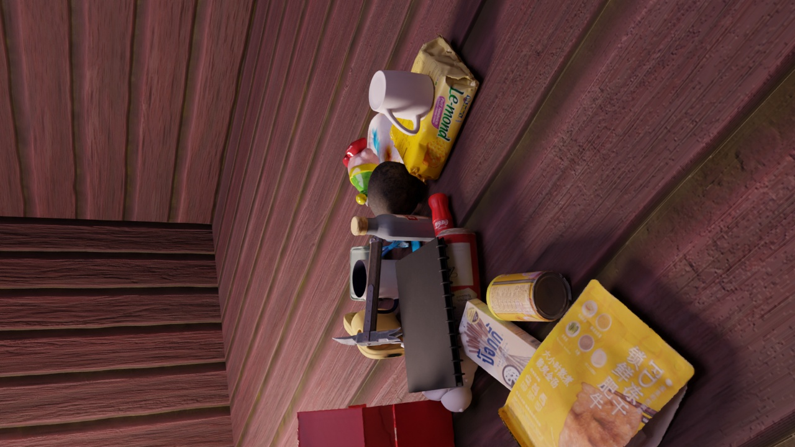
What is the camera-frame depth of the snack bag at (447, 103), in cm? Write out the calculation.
Edges: (455, 52), (406, 167)
Real span across the line of sight ≈ 23.1 cm
Apparent span = √((455 - 406)² + (167 - 52)²) = 125 px
Focal length ≈ 570 px
Distance from the camera = focal length × real span / apparent span = 570 × 23.1 / 125 = 105.3 cm
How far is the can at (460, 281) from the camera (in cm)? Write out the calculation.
Edges: (442, 231), (460, 320)
Real span across the line of sight ≈ 15.0 cm
Apparent span = √((460 - 442)² + (320 - 231)²) = 91 px
Distance from the camera = focal length × real span / apparent span = 570 × 15.0 / 91 = 94.0 cm
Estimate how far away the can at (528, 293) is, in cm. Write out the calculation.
Edges: (486, 296), (571, 296)
Real span across the line of sight ≈ 11.7 cm
Apparent span = 571 - 486 = 85 px
Distance from the camera = focal length × real span / apparent span = 570 × 11.7 / 85 = 78.5 cm
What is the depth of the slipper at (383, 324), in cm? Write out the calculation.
Edges: (343, 327), (400, 327)
Real span across the line of sight ≈ 12.0 cm
Apparent span = 400 - 343 = 57 px
Distance from the camera = focal length × real span / apparent span = 570 × 12.0 / 57 = 120.0 cm
